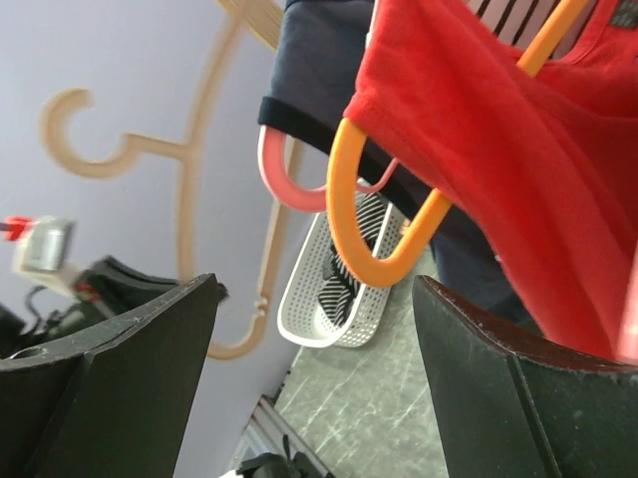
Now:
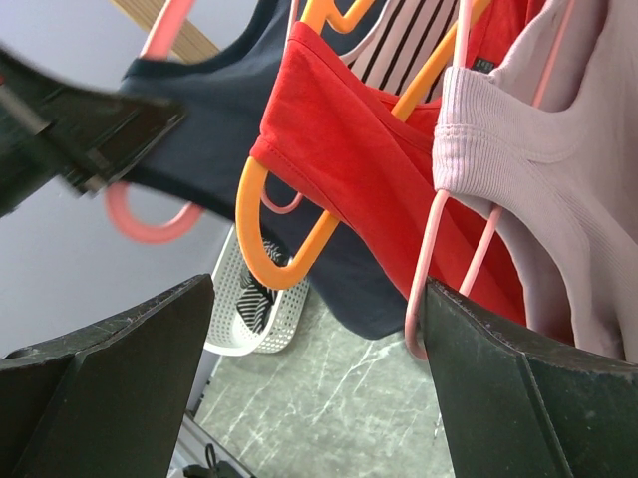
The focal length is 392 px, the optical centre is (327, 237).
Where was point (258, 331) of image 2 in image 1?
[339, 323]
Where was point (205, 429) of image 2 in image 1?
[284, 418]
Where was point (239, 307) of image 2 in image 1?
[321, 298]
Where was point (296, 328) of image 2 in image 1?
[379, 323]
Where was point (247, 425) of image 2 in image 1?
[325, 420]
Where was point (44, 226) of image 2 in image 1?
[143, 212]
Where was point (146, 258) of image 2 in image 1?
[232, 245]
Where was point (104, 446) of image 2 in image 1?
on the gripper
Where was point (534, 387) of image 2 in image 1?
on the gripper
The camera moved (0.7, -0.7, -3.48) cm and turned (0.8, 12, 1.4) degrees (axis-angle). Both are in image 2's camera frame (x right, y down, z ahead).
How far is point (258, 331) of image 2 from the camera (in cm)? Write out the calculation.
Match in image 1: (339, 323)
Lens distortion: small
Without the rotation = (339, 323) rotated by (-0.8, -12, -1.4) degrees = (258, 331)
Disparity in x = 258 - 258 = 0 px, too small to triangulate
Depth ~ 76.9 cm
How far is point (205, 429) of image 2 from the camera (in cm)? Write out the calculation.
Match in image 1: (284, 418)
Lens distortion: small
Without the rotation = (284, 418) rotated by (-0.8, -12, -1.4) degrees = (202, 435)
Disparity in y = 435 - 429 = 6 px, too small to triangulate
Depth ~ 77.6 cm
